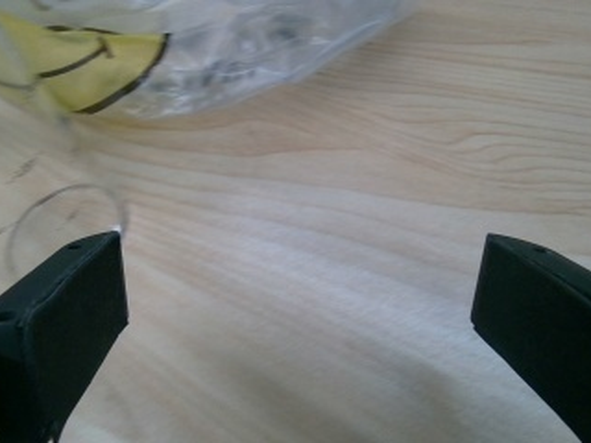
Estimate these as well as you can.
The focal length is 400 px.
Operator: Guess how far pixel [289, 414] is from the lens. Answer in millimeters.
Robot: 120
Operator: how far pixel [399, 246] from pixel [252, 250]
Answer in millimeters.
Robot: 54
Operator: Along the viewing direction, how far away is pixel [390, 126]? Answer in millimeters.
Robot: 180
